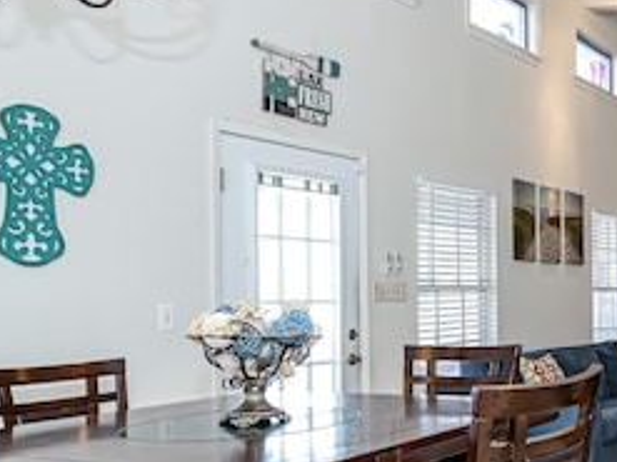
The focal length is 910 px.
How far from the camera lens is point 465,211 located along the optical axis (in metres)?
6.05

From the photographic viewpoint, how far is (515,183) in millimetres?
6606

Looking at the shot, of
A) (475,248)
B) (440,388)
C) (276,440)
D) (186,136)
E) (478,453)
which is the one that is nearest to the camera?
(478,453)

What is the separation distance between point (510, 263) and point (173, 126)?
127 inches

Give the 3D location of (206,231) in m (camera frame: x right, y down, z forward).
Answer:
(-0.43, 0.00, 4.19)

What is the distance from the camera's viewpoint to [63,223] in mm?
3708

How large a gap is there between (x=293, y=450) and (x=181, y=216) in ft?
7.06

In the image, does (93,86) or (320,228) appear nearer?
(93,86)

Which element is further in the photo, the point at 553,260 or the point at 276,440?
the point at 553,260

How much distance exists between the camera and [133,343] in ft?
12.8

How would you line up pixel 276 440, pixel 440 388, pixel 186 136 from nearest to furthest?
1. pixel 276 440
2. pixel 440 388
3. pixel 186 136

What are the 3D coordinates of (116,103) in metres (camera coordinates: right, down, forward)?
(-0.75, -0.51, 3.89)

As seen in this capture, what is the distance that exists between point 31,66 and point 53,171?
389 millimetres

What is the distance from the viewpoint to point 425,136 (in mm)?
5653

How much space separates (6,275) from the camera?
351cm

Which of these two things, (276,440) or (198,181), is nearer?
(276,440)

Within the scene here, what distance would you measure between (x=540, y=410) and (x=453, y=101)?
4291mm

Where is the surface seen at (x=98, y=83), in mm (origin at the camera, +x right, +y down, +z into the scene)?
(-801, -580, 3842)

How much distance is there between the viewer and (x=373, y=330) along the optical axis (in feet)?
16.9

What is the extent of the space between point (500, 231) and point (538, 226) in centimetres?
62

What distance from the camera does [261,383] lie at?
2.52 meters

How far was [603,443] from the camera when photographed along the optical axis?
5.16 m

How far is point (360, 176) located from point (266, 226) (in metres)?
0.81
